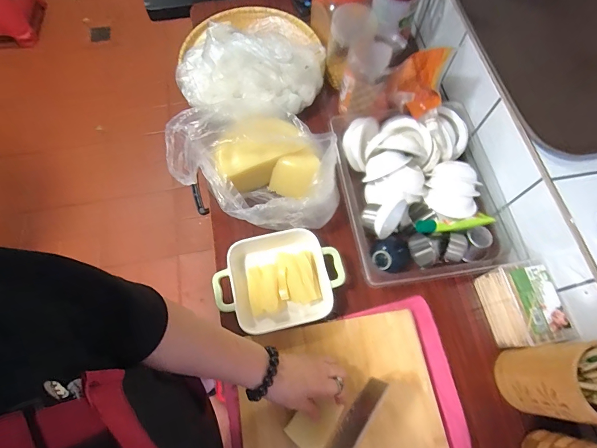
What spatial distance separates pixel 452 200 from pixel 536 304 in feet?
0.65

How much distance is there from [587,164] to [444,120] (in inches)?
8.02

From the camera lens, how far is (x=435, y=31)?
2.116 ft

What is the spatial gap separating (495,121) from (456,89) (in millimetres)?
107

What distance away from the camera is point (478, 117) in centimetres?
57.9

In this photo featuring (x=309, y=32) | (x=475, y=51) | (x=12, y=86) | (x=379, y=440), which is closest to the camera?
(x=379, y=440)

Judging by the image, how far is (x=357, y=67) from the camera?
581 mm

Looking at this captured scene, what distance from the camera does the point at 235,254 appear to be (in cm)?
56.8

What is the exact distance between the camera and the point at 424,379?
0.50 meters

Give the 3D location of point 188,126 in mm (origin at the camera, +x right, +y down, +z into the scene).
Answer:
(-176, -155, 550)

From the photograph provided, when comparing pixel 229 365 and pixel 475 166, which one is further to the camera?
pixel 475 166

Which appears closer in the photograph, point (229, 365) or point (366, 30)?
point (229, 365)

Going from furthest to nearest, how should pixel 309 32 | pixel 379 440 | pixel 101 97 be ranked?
pixel 101 97, pixel 309 32, pixel 379 440

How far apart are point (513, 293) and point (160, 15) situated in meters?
0.91

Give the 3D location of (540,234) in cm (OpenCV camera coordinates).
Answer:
(36.6, 1.6, 52.2)

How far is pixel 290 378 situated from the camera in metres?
0.42

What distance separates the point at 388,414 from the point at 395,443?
1.43 inches

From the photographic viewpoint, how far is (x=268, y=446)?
18.59 inches

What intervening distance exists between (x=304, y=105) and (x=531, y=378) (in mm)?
550

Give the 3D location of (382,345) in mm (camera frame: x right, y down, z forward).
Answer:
(126, 182, 518)

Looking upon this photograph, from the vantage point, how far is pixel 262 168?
23.55 inches

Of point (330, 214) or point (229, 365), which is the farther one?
point (330, 214)

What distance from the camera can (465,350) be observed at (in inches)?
22.06
